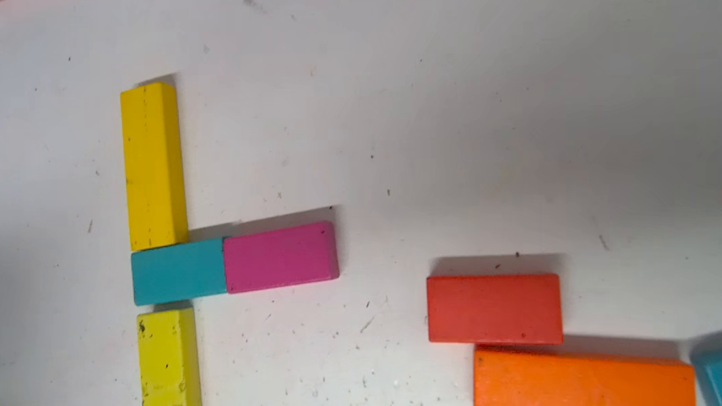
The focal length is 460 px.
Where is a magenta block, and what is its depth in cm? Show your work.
Position in the image: (288, 257)
Edges: (225, 265), (336, 249)
Size in pixels = √((336 − 225)² + (265 − 249)²) = 112 px
True size ≈ 6.2 cm
Distance = focal length × true size / size in pixels = 460 × 6.2 / 112 = 25.5 cm
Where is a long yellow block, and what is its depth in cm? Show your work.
Position in the image: (166, 330)
Edges: (142, 395), (199, 390)
Size in pixels = √((199 − 142)² + (395 − 390)²) = 57 px
True size ≈ 3.2 cm
Distance = focal length × true size / size in pixels = 460 × 3.2 / 57 = 25.8 cm
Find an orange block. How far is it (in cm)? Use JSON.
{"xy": [595, 392], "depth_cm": 19.9}
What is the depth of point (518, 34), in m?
0.231
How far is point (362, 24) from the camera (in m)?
0.253
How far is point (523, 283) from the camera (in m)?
0.209
